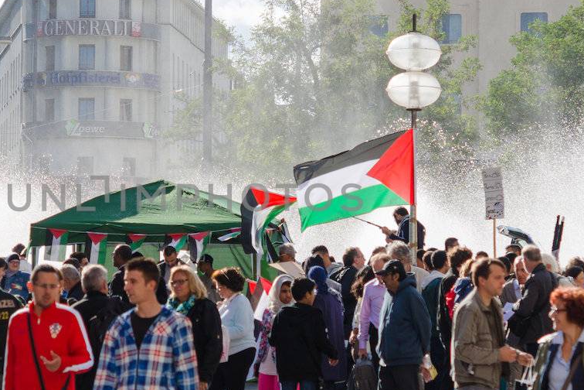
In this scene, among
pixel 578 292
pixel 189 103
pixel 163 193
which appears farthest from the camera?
pixel 189 103

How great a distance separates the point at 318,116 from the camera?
61.6 metres

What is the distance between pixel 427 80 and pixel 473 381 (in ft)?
29.4

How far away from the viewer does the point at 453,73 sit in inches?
2477

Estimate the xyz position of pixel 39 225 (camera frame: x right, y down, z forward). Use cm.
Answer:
(-361, 44, 2495)

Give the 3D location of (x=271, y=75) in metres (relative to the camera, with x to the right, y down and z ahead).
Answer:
(-0.71, -4.16, 61.04)

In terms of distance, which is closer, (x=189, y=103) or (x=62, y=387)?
(x=62, y=387)

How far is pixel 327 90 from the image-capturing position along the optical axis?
61.0m

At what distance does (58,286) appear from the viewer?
10.5m

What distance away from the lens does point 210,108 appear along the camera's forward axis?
50.9 m

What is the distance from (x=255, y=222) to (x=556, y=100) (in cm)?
4039

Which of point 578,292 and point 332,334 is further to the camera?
point 332,334

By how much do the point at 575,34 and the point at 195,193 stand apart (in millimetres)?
38074

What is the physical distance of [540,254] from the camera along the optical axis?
1625 cm

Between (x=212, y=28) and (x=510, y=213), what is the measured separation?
12327mm

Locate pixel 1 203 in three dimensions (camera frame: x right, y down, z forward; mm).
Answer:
(-9352, 262, 56056)

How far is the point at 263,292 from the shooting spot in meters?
23.4

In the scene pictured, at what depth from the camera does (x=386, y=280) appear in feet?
49.2

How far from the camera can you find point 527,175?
64.4 meters

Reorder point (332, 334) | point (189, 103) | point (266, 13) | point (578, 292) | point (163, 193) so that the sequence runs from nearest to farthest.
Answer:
point (578, 292) < point (332, 334) < point (163, 193) < point (266, 13) < point (189, 103)

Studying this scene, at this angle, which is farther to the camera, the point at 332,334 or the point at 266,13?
the point at 266,13

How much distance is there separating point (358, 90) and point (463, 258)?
43863mm

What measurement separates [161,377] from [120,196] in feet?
51.8
